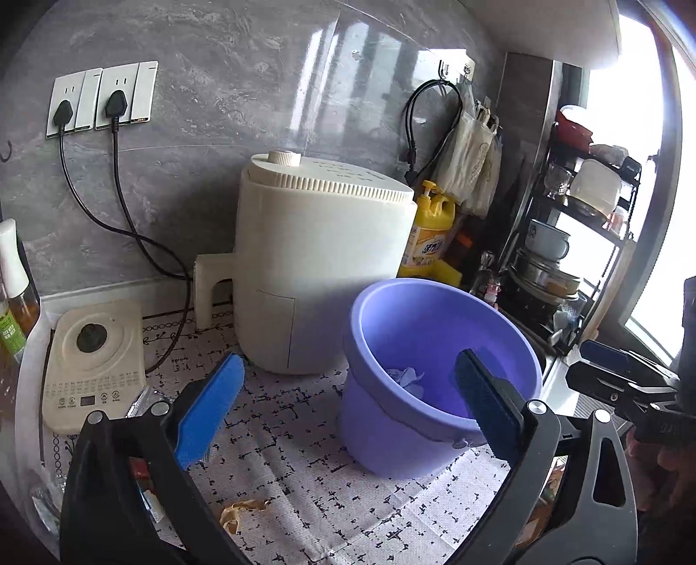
depth from camera for the surface at 403,164
[A] 780 mm
[B] 549 mm
[C] 386 mm
[D] 1107 mm
B

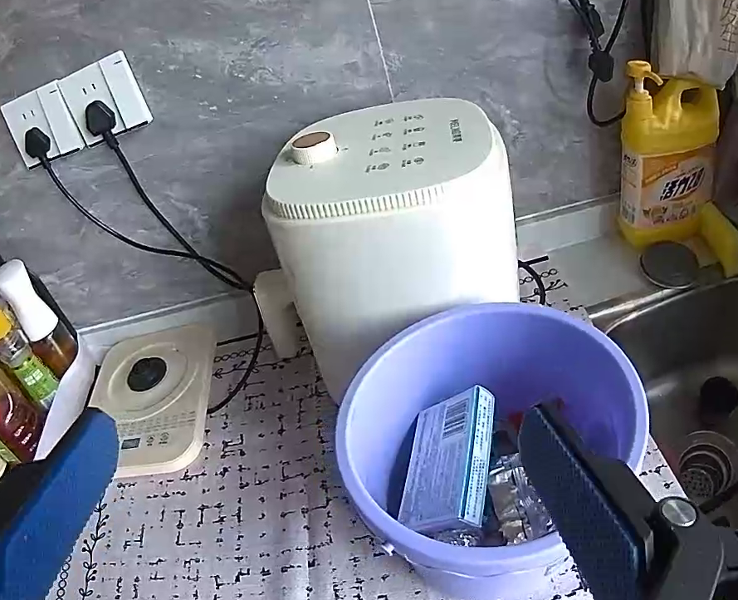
depth from camera for the cream appliance located at 392,233
[A] 354 mm
[B] 850 mm
[C] 549 mm
[D] 1315 mm
A

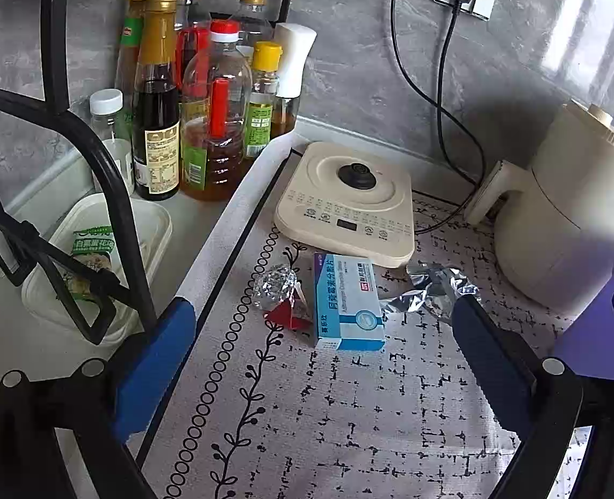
depth from camera for the crumpled foil ball located at 275,286
[A] 318 mm
[B] 156 mm
A

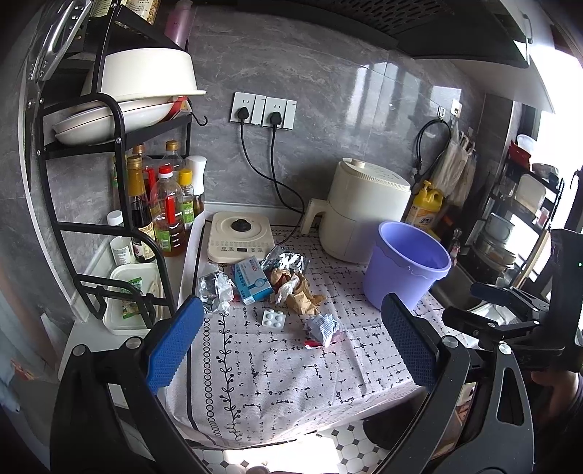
depth from camera for the cream induction cooker located at 239,240
[A] 3587 mm
[B] 569 mm
[C] 1051 mm
[D] 1942 mm
B

